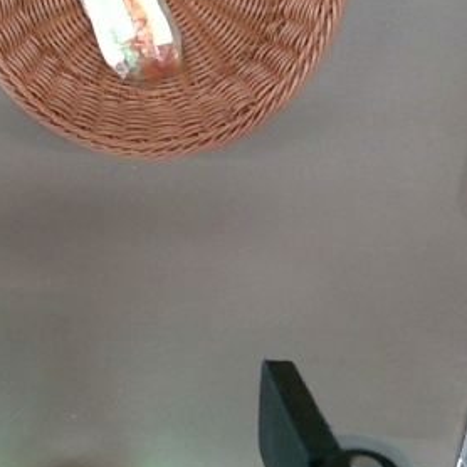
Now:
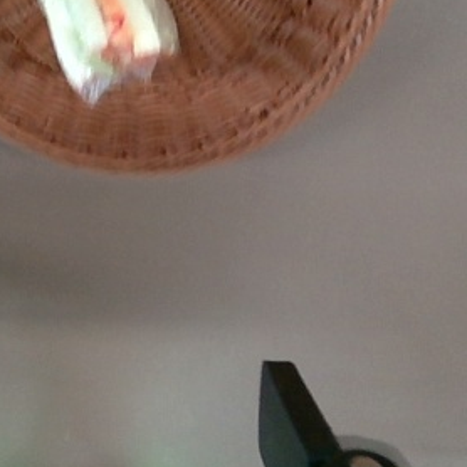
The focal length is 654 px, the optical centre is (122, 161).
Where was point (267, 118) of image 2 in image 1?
[248, 113]
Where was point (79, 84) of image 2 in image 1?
[114, 65]
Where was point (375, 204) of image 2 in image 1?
[335, 197]
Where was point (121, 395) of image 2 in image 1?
[123, 375]
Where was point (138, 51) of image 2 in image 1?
[156, 44]
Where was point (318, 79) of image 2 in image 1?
[285, 83]
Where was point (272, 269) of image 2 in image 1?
[254, 255]
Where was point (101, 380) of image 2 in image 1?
[106, 360]
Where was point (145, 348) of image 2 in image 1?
[145, 328]
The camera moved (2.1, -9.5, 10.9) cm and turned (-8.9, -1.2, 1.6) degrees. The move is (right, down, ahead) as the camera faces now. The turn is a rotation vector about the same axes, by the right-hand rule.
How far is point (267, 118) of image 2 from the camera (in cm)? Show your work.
In image 1: (248, 113)
Lens distortion: small
Corrected for the turn = (248, 113) rotated by (8.9, 1.2, -1.6) degrees = (263, 5)
Disparity in y = 5 - 118 = -113 px
Pixels from centre = 5 - 161 = -156 px
Depth = (focal length * move down - pixels from centre * move ahead) / disparity = (654 * (-9.5) - (-156) * 10.9) / (-113) = (-6213 - (-1700.4)) / (-113) = -4512.6 / (-113) = 39.9 cm
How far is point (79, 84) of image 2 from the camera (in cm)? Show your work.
In image 1: (114, 65)
Lens distortion: small
Corrected for the turn = (114, 65) rotated by (8.9, 1.2, -1.6) degrees = (123, -42)
Disparity in y = -42 - 84 = -126 px
Pixels from centre = -42 - 161 = -203 px
Depth = (focal length * move down - pixels from centre * move ahead) / disparity = (654 * (-9.5) - (-203) * 10.9) / (-126) = (-6213 - (-2212.7)) / (-126) = -4000.3 / (-126) = 31.7 cm
